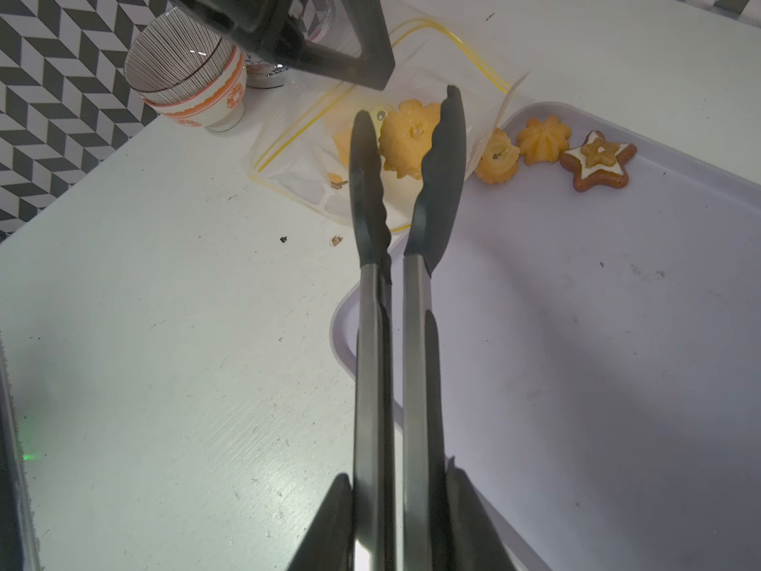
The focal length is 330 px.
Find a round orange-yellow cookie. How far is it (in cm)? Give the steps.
Pixel: (542, 141)
Edge pixels: (541, 122), (548, 162)
Span in pixels = sqrt((548 - 541)^2 + (162 - 122)^2) = 41 px
Actual span ≈ 3.3 cm
Depth = focal length * actual span / span in pixels = 330 * 3.3 / 41 = 26.6 cm
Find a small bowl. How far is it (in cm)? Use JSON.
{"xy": [214, 110], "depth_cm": 34.9}
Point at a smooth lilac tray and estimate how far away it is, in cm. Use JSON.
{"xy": [630, 309], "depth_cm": 21.9}
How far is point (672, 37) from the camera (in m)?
0.302
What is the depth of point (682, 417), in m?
0.191
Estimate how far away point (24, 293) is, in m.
0.367
